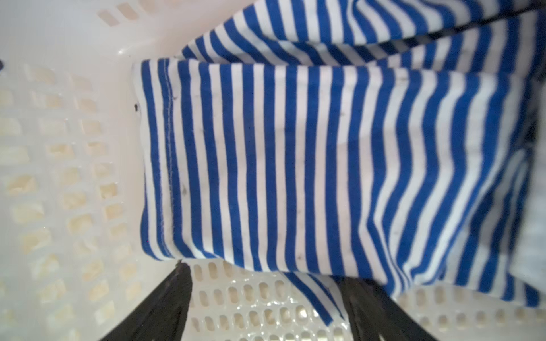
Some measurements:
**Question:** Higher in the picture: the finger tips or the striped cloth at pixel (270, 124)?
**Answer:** The striped cloth at pixel (270, 124)

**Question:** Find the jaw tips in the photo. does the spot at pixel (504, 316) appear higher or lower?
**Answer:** Lower

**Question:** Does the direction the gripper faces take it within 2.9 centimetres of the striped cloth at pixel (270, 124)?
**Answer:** Nope

